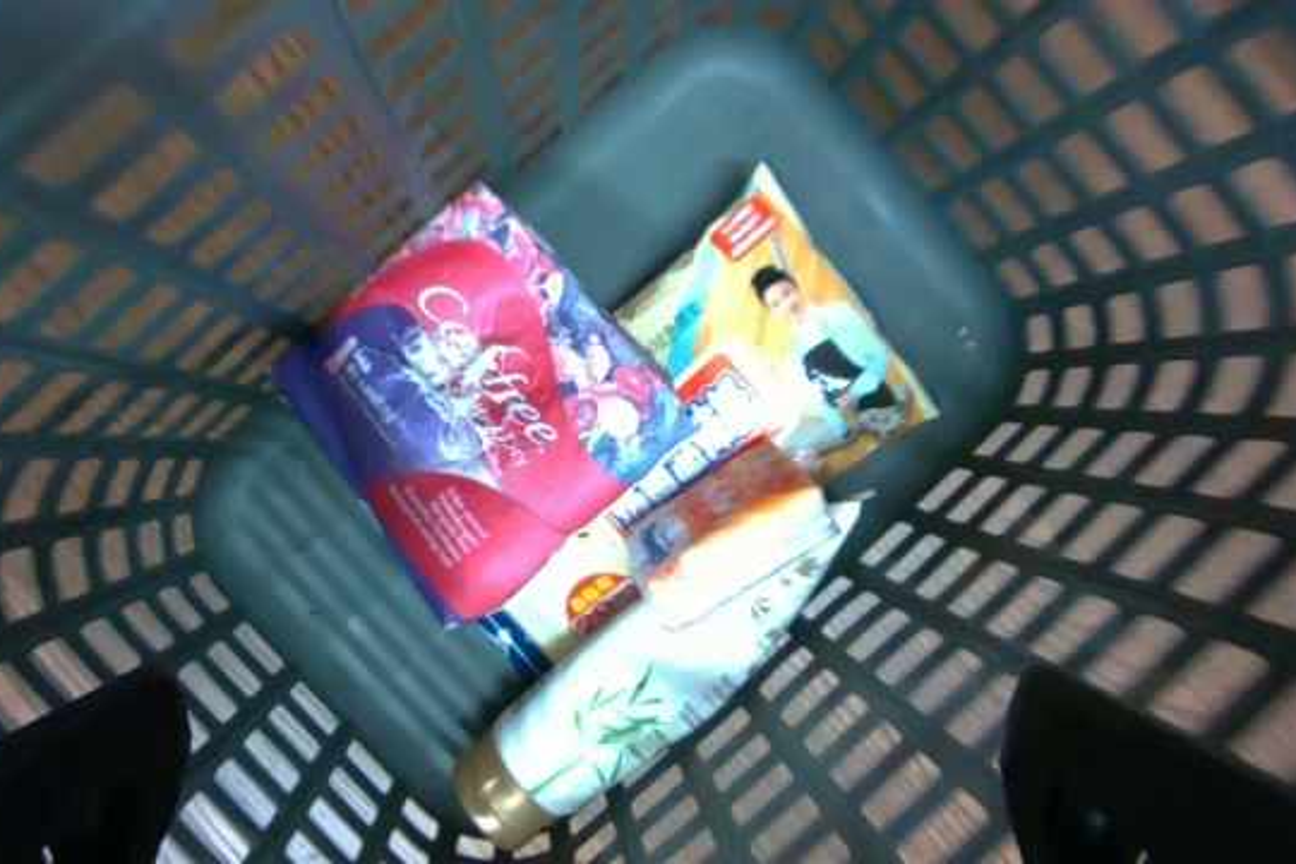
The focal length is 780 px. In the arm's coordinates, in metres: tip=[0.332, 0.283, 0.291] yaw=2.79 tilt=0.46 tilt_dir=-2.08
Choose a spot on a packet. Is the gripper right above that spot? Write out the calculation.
Packet: at (752, 315)
Going straight down, the gripper lands at: (538, 528)
Error right in the picture ≈ 0.089 m
Error up in the picture ≈ 0.084 m
Picture right, in the arm's axes = (cos(yaw), sin(yaw)) = (cos(2.79), sin(2.79)) = (-0.939, 0.344)
Picture up, in the arm's axes = (-sin(yaw), cos(yaw)) = (-0.344, -0.939)
Move = error right × picture right + error up × picture up = 0.089 × (-0.939, 0.344) + 0.084 × (-0.344, -0.939) = (-0.112, -0.048) m
Goal = tip + move = (0.332, 0.283) + (-0.112, -0.048) = (0.220, 0.235) m
Distance to move = √((-0.112)² + (-0.048)²) = 0.122 m
Lined up (within 0.02 m)? 0.122 ≥ 0.02, so no
